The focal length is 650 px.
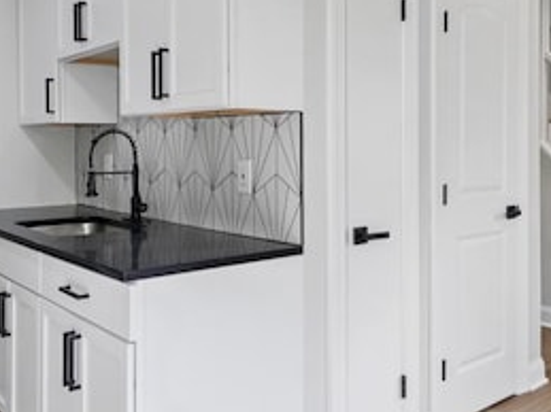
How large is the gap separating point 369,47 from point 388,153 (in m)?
0.40

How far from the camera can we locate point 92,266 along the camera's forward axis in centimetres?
198

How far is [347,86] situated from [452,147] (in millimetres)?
666

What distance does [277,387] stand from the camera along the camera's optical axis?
2.14 metres

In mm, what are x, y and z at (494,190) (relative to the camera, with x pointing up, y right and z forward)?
(76, 1018, 2901)

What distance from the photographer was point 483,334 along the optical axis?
290 cm

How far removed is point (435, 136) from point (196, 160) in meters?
1.01

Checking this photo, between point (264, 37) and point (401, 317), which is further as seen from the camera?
point (401, 317)

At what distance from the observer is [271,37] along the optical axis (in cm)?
207

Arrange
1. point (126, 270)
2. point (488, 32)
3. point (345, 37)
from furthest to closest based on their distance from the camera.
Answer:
point (488, 32) → point (345, 37) → point (126, 270)

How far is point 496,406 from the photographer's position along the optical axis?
2.99 meters

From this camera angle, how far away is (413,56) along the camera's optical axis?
2471 mm

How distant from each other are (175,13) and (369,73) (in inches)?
27.9

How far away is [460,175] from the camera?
273cm

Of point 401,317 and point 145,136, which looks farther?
point 145,136

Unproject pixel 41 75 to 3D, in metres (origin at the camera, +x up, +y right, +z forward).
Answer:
(0.67, -1.15, 3.39)

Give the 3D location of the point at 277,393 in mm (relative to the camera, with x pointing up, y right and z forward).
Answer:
(-598, 19, 2138)

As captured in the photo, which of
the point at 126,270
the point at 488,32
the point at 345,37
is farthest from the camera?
the point at 488,32

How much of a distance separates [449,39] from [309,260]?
1.16 m

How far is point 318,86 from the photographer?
220 cm

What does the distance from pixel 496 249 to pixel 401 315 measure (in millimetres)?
735

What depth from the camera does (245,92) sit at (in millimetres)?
2029
